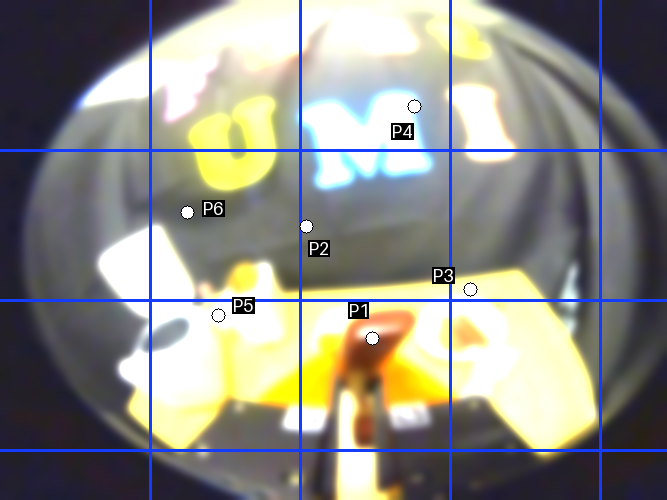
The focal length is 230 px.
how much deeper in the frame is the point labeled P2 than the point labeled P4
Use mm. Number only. 230
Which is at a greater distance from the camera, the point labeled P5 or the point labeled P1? point labeled P5
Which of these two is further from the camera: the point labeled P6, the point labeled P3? point labeled P6
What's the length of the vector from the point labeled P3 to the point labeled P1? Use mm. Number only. 589
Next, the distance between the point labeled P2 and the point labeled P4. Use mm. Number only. 561
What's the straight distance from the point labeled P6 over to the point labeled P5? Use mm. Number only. 530
